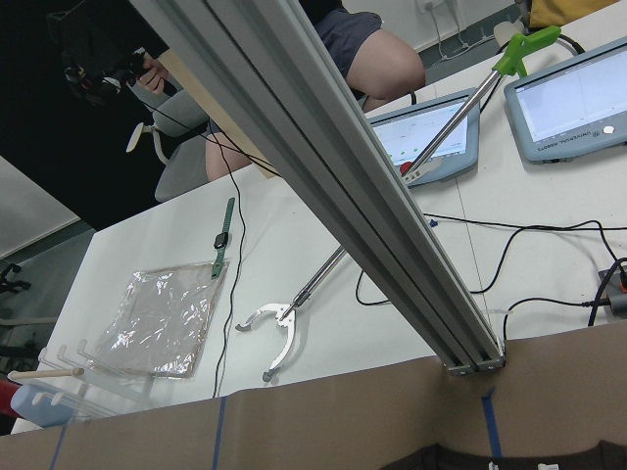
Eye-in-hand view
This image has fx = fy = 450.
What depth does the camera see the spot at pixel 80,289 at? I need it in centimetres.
136.0
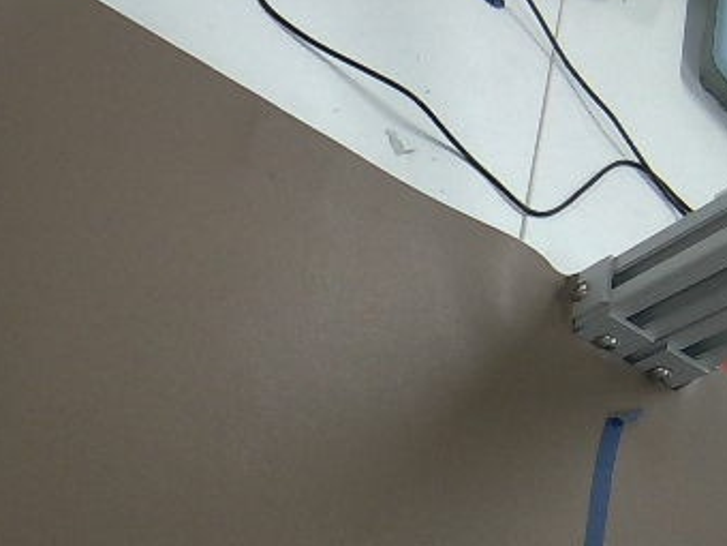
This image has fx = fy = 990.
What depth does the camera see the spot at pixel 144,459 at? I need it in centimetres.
32.6
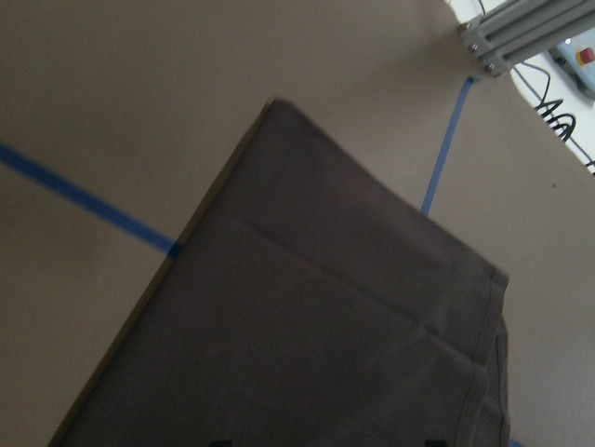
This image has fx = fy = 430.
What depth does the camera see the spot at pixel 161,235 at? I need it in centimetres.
26.1
